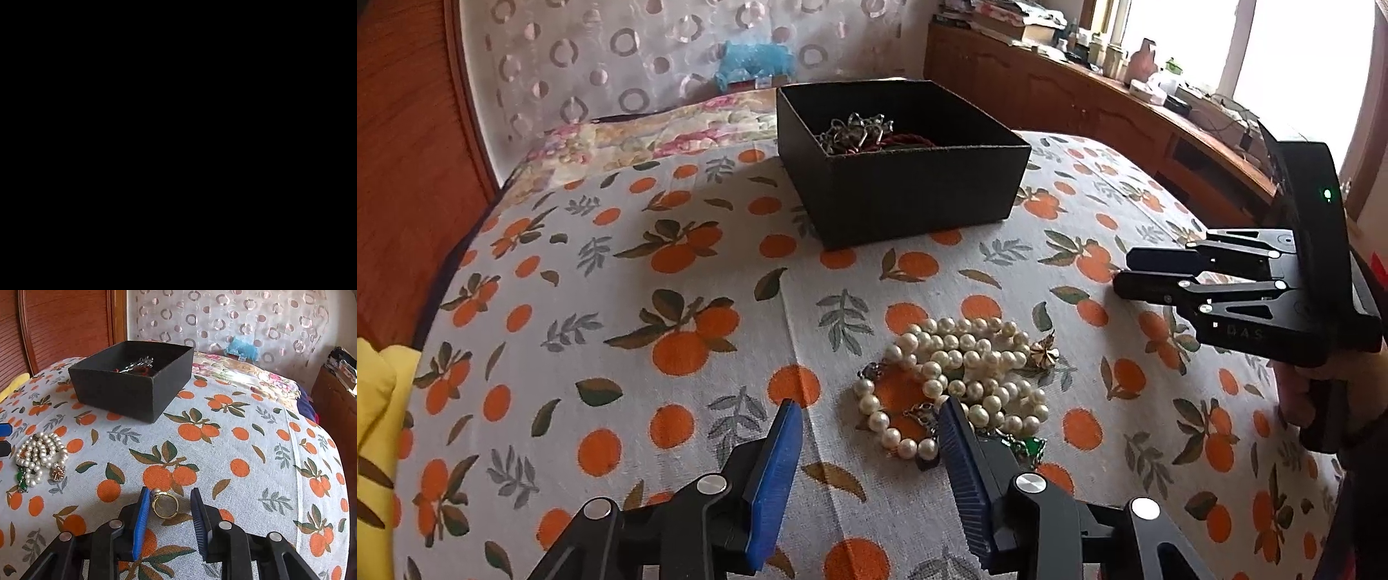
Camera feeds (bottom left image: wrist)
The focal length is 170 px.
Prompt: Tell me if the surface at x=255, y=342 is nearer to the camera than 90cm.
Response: no

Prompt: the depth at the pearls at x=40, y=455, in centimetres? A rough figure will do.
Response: 13cm

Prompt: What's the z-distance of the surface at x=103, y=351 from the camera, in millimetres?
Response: 217mm

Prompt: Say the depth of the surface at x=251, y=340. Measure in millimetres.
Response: 1589mm

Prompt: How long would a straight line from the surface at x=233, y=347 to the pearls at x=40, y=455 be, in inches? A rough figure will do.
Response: 79in

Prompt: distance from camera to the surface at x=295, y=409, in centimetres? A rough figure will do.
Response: 83cm

